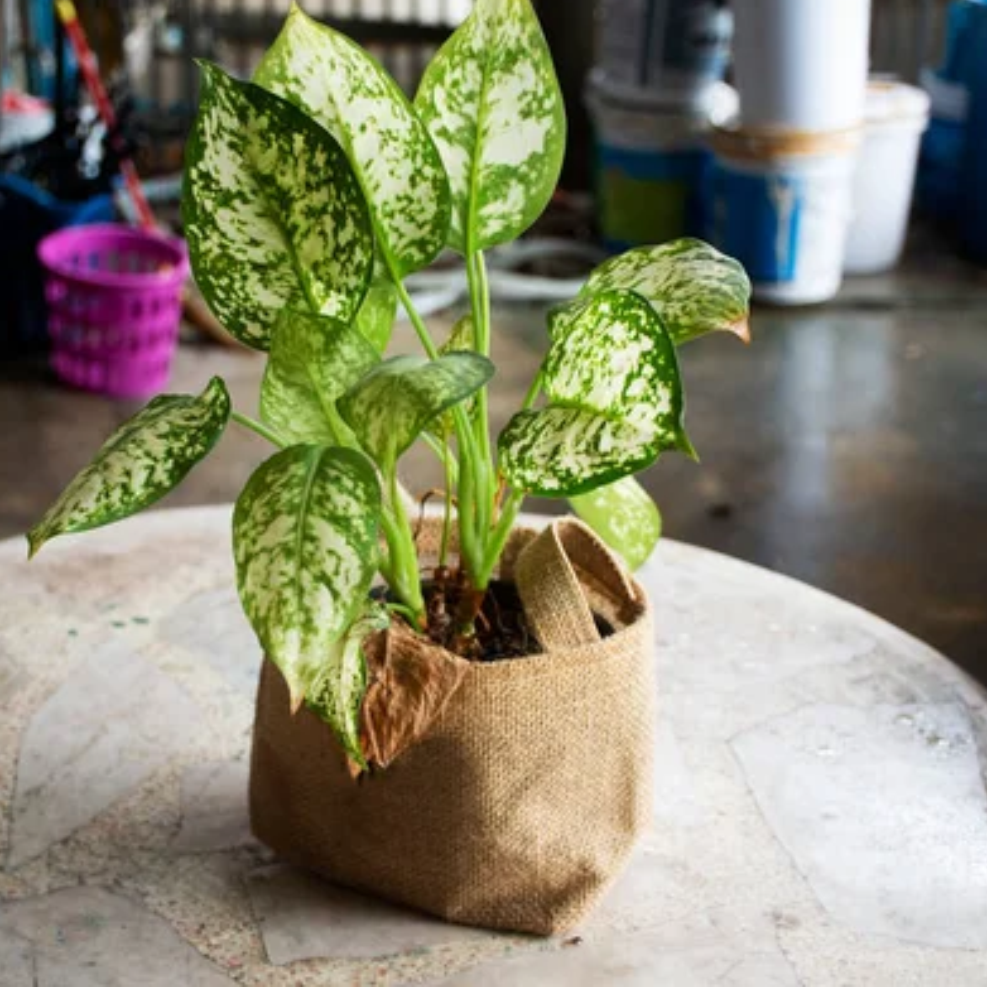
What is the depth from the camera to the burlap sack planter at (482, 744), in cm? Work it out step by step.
Edge pixels: (555, 519), (555, 936)
Real size parallel to the image plane ≈ 26.9 cm
Apparent size = 936 − 519 = 417 px
Focal length ≈ 1650 px
Distance = focal length × real size ÷ apparent size = 1650 × 26.9 ÷ 417 = 106.4 cm
